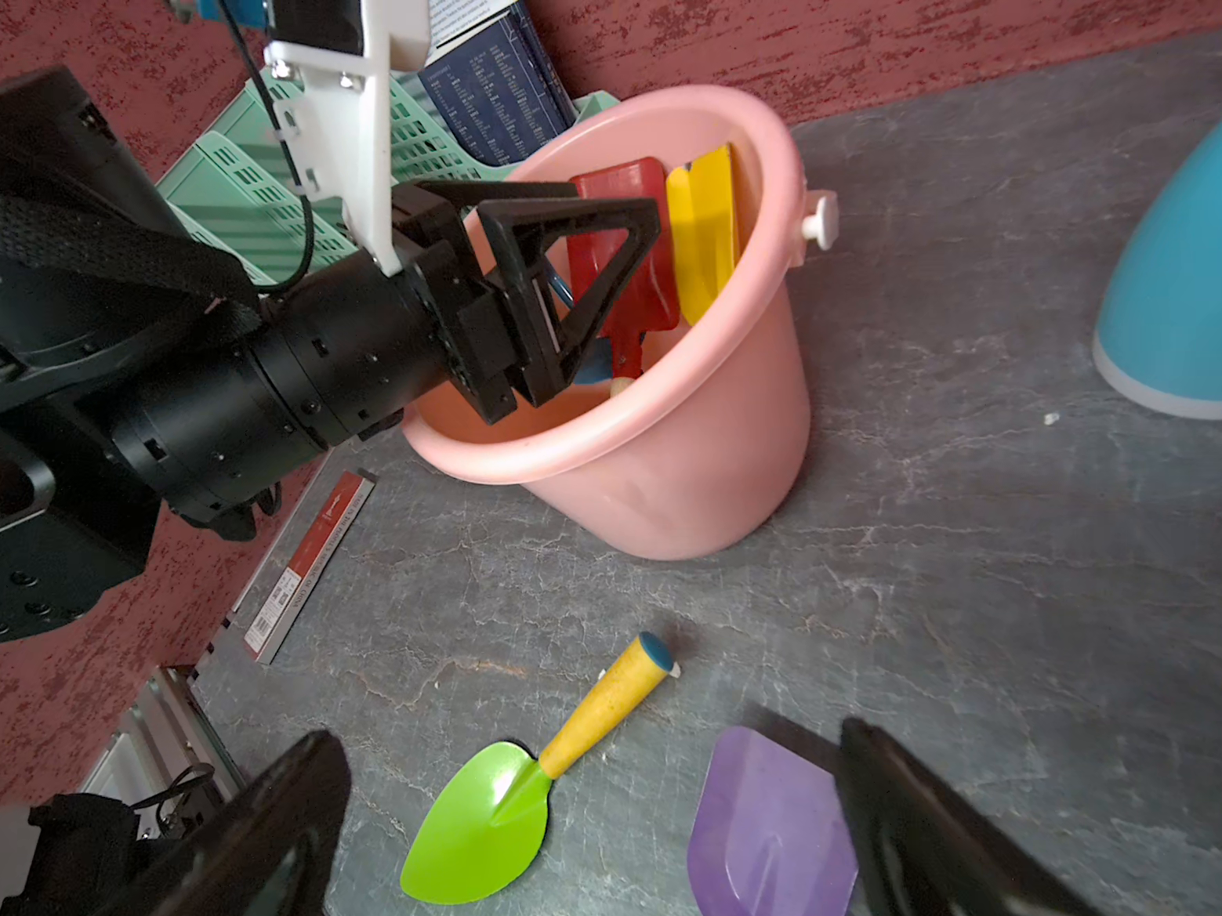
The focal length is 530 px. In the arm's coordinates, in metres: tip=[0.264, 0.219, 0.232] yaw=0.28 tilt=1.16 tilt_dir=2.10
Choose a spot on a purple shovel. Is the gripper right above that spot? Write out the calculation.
Purple shovel: pixel (769, 844)
Going straight down, the gripper lands at: (820, 831)
Offset right in the picture ≈ -0.025 m
Offset up in the picture ≈ -0.004 m
Picture right, in the arm's axes = (cos(yaw), sin(yaw)) = (cos(0.28), sin(0.28)) = (0.961, 0.276)
Picture up, in the arm's axes = (-sin(yaw), cos(yaw)) = (-0.276, 0.961)
Move = offset right * picture right + offset up * picture up = -0.025 * (0.961, 0.276) + (-0.004) * (-0.276, 0.961) = (-0.023, -0.011) m
Goal = tip + move = (0.264, 0.219) + (-0.023, -0.011) = (0.241, 0.208) m
Distance to move = sqrt((-0.023)^2 + (-0.011)^2) = 0.025 m
Lined up (within 0.02 m)? 0.025 >= 0.02, so no
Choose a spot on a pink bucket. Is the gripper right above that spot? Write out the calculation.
Pink bucket: pixel (669, 465)
Going straight down, the gripper lands at: (820, 831)
Offset right in the picture ≈ -0.011 m
Offset up in the picture ≈ 0.122 m
Picture right, in the arm's axes = (cos(yaw), sin(yaw)) = (cos(0.28), sin(0.28)) = (0.961, 0.276)
Picture up, in the arm's axes = (-sin(yaw), cos(yaw)) = (-0.276, 0.961)
Move = offset right * picture right + offset up * picture up = -0.011 * (0.961, 0.276) + 0.122 * (-0.276, 0.961) = (-0.044, 0.114) m
Goal = tip + move = (0.264, 0.219) + (-0.044, 0.114) = (0.220, 0.333) m
Distance to move = sqrt((-0.044)^2 + 0.114^2) = 0.122 m
Lined up (within 0.02 m)? 0.122 >= 0.02, so no
